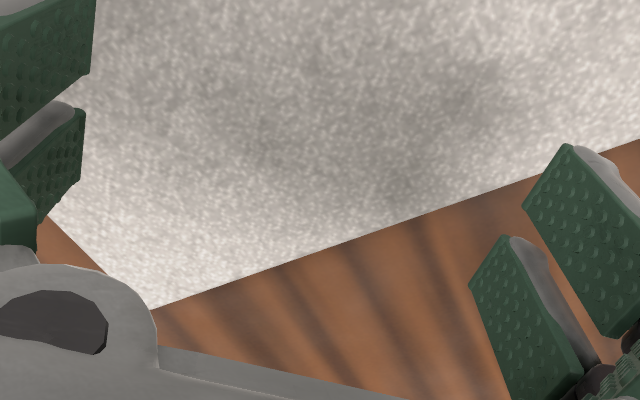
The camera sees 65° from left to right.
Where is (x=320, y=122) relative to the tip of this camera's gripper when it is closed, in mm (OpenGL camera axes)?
(1, 15, -34)

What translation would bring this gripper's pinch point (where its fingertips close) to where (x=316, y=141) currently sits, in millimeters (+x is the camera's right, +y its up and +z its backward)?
(0, 9, -38)

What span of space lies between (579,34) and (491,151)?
4.2cm

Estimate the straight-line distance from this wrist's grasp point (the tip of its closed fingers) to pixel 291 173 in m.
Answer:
0.047

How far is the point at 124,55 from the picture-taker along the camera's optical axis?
0.499ft

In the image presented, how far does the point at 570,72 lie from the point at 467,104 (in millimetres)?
30

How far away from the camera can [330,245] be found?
7.66 inches

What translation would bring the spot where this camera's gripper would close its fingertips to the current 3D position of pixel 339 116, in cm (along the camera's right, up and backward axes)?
(0.7, 1.6, -3.3)

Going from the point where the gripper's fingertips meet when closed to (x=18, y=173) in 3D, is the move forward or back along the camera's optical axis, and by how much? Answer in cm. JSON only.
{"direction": "back", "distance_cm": 3.2}

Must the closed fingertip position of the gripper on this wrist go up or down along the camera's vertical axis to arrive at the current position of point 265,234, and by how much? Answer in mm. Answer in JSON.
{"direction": "down", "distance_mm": 23}

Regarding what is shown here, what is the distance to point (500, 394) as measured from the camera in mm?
264

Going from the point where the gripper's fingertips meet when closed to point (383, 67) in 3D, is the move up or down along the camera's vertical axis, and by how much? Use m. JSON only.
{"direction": "up", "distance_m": 0.029}

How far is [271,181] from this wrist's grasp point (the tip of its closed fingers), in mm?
51

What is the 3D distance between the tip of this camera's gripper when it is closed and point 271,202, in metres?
0.057

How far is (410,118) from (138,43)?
8.6 centimetres

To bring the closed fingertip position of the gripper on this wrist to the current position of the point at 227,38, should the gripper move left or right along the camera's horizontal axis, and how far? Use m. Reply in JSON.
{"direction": "left", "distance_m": 0.026}

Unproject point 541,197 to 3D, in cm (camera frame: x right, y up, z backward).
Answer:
(5.6, 0.1, -12.8)

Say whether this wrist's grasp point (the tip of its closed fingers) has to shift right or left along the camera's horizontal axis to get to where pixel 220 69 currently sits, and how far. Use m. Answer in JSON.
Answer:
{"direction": "left", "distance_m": 0.029}

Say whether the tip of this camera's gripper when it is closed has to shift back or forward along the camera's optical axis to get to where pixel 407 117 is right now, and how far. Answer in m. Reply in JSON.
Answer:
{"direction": "forward", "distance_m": 0.032}

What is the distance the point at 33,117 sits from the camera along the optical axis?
0.111 m
